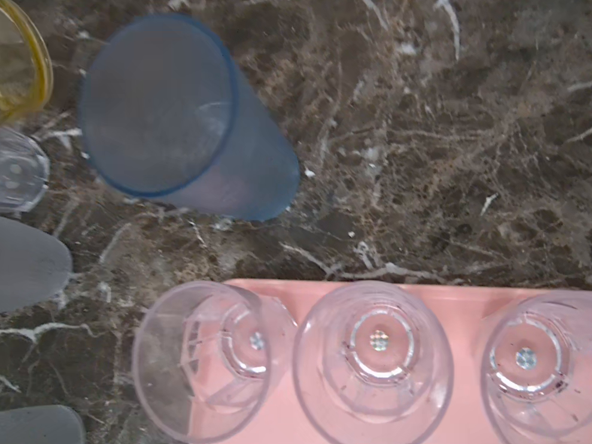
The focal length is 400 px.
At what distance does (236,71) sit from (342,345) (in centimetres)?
18.9

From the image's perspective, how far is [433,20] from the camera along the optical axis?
1.013ft

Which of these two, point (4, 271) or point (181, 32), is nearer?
point (181, 32)

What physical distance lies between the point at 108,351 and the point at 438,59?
34.8 cm

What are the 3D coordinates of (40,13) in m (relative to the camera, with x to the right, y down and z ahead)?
(-0.238, -0.183, 0.417)

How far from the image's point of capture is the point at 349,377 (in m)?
0.28

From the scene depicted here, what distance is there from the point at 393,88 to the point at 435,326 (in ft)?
0.61

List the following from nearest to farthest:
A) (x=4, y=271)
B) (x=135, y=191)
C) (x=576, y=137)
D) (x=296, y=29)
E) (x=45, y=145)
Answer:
(x=135, y=191) → (x=576, y=137) → (x=4, y=271) → (x=296, y=29) → (x=45, y=145)

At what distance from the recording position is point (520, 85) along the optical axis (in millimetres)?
284

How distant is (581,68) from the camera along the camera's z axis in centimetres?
27.4

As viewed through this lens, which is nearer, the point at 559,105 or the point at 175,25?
the point at 175,25

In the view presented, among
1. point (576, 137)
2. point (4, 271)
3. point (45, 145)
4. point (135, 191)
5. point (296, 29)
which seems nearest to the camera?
point (135, 191)

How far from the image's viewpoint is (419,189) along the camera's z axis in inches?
11.64

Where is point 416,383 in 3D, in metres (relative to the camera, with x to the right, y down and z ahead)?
(0.086, 0.106, 0.271)

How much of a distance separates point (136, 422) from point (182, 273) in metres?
0.12

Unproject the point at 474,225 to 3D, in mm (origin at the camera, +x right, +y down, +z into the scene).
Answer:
(131, 3, 281)

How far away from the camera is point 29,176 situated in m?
0.38

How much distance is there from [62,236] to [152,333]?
186 millimetres

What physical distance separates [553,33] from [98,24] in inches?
15.16

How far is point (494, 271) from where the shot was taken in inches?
10.78

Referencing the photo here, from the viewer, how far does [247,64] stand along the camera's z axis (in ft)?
1.15

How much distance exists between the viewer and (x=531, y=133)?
0.912ft
